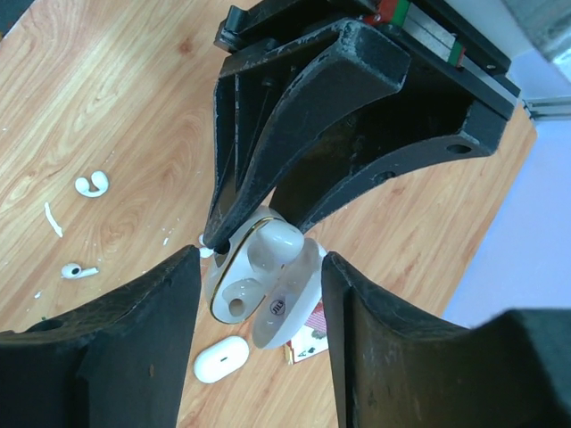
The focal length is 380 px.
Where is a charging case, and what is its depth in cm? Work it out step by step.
Pixel: (261, 276)
Edge pixels: (227, 251), (311, 314)
Apparent size = √((311 − 227)² + (314 − 251)²) = 105 px
Actual size ≈ 4.3 cm
Distance from the camera = focal length × actual size / apparent size = 380 × 4.3 / 105 = 15.6 cm
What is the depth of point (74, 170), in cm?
35.2
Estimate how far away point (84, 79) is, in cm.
34.3
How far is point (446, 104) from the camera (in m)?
0.121
